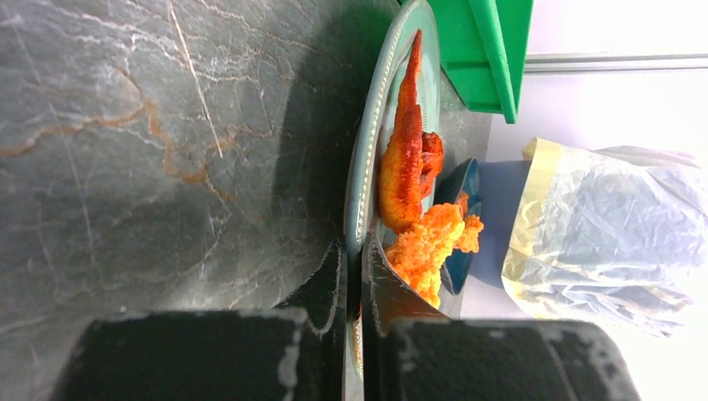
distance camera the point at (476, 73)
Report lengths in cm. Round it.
33
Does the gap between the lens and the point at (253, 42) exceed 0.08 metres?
yep
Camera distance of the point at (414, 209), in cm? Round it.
17
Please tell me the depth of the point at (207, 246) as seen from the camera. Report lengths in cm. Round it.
13
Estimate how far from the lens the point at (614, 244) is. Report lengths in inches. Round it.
16
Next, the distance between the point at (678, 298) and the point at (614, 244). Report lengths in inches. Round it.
3
